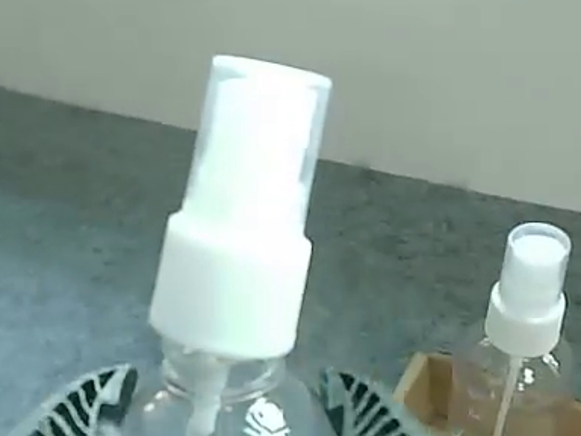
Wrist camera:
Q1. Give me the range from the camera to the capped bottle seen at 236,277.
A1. around 10 cm

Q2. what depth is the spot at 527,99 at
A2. around 38 cm

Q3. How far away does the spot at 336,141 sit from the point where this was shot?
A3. around 46 cm

